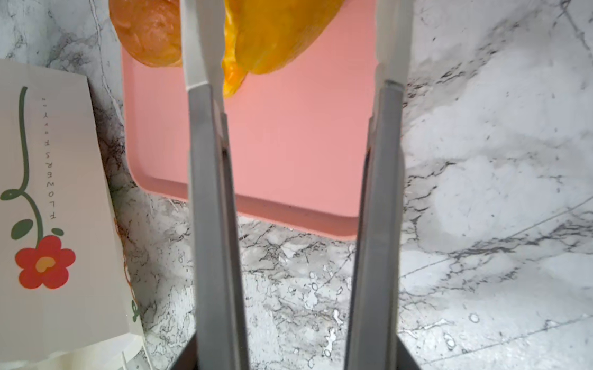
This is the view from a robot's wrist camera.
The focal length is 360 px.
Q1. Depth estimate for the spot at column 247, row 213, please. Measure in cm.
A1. ~28.1 cm

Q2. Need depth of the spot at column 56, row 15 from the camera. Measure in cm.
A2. ~41.5 cm

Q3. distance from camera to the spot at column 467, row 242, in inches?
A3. ~8.3 in

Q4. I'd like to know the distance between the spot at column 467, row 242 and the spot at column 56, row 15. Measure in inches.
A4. ~19.5 in

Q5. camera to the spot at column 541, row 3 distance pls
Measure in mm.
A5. ~168 mm

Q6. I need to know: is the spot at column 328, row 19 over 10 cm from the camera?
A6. yes

